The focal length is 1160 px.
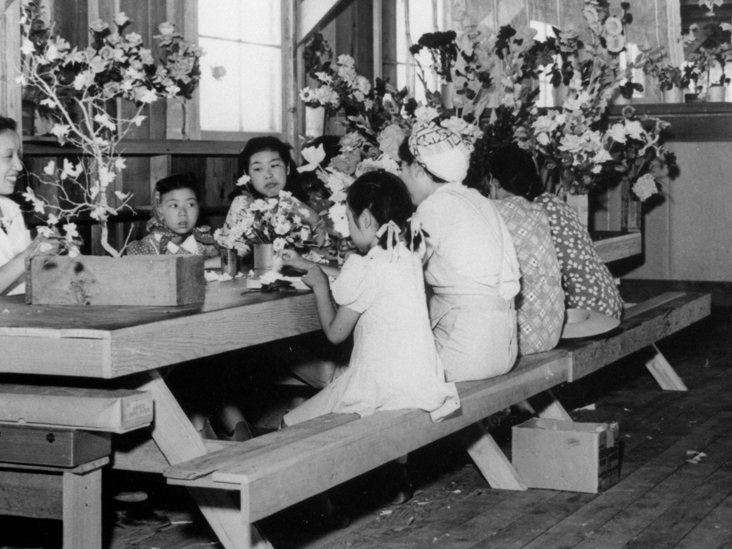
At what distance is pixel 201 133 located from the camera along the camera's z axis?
611 centimetres

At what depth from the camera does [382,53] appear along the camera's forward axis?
7.73m

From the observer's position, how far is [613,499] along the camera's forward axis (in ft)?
12.6

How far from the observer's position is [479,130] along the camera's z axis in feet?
16.5

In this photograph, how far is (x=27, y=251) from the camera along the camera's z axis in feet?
10.7

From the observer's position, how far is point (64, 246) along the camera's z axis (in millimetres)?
3162

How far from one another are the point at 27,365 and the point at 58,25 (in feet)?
9.04

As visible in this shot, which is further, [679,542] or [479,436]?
[479,436]

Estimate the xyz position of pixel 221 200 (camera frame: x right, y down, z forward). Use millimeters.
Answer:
(-788, -400, 6301)

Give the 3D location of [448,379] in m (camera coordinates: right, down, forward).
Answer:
(0.27, 0.35, 3.87)

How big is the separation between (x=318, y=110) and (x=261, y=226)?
10.7ft

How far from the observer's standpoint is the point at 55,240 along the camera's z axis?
3152 mm

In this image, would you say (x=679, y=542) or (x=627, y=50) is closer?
(x=679, y=542)

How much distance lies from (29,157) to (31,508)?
244cm

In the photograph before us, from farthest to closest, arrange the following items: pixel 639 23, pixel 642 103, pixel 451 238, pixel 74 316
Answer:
pixel 639 23 → pixel 642 103 → pixel 451 238 → pixel 74 316

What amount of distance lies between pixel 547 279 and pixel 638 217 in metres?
2.52

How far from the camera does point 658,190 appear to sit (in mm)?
6727

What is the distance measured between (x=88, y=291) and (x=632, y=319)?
9.51 ft

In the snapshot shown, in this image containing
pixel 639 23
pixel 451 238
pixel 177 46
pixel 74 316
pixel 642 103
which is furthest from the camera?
pixel 639 23

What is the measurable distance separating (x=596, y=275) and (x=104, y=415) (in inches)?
108

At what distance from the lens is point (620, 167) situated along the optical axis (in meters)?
6.56

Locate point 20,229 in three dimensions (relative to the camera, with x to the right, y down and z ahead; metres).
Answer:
(-1.20, -0.16, 4.03)
